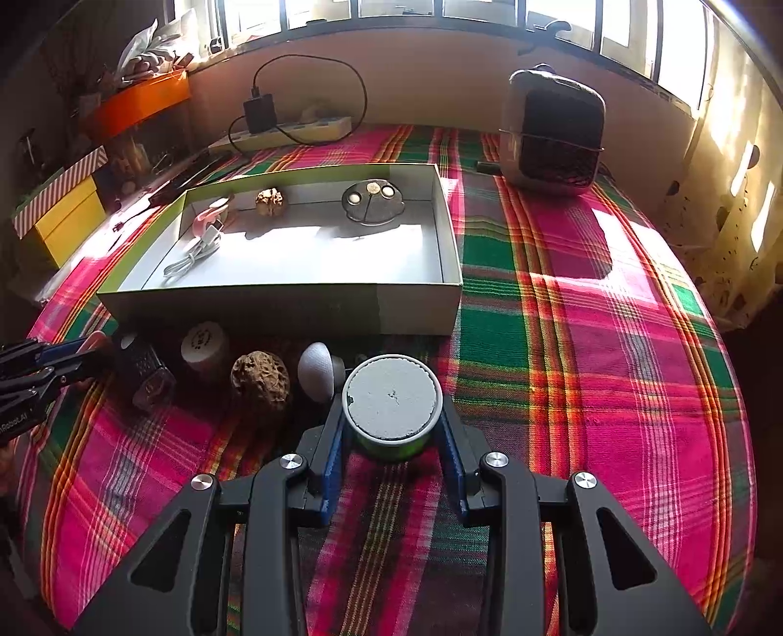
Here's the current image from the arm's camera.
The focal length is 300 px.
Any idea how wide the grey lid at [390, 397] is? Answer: About 34 millimetres
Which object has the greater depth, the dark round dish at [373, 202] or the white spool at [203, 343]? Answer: The dark round dish
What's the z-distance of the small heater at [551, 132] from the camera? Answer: About 215 millimetres
